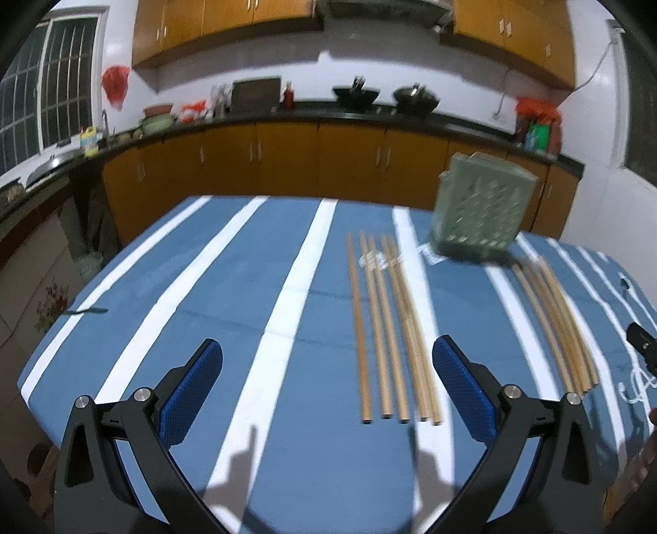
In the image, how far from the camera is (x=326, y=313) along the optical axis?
24.1cm

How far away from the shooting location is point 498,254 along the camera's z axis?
320mm

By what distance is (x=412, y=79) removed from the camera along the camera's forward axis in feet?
4.692

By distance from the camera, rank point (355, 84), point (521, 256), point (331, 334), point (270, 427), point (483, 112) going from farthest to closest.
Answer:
point (483, 112)
point (355, 84)
point (521, 256)
point (331, 334)
point (270, 427)

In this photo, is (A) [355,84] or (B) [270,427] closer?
(B) [270,427]

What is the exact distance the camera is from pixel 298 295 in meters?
0.260

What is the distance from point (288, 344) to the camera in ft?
0.686

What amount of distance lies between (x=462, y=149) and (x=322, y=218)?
128.8 cm

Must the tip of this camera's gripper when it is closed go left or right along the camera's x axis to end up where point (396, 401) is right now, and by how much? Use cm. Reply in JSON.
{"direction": "right", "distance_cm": 5.2}

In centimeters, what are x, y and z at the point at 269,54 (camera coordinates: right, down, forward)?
(-44.9, -166.4, 143.2)

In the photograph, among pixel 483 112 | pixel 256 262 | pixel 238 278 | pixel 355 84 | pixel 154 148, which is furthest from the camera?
pixel 483 112

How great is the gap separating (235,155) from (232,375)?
1557 mm

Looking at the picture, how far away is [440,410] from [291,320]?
0.503 feet

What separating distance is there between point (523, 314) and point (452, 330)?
11.6 cm

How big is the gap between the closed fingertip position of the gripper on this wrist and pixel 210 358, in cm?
6.1

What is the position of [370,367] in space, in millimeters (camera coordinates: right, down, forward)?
(36, 81, 193)

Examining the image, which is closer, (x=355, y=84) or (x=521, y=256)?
(x=521, y=256)

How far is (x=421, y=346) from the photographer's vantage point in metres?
0.209

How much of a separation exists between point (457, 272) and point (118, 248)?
174.6 centimetres

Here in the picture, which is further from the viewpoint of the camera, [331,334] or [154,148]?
[154,148]

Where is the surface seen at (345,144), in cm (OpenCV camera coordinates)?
(10.6, -69.4, 131.7)

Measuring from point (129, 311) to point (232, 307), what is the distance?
0.128m

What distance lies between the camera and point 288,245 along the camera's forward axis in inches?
13.25

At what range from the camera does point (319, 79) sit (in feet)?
5.037

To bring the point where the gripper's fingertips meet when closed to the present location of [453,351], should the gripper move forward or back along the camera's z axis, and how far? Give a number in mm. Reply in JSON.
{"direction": "back", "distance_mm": 40}

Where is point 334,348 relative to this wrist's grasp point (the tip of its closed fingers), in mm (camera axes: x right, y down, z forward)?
(7, 34, 78)

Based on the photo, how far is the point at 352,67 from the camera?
1446 millimetres
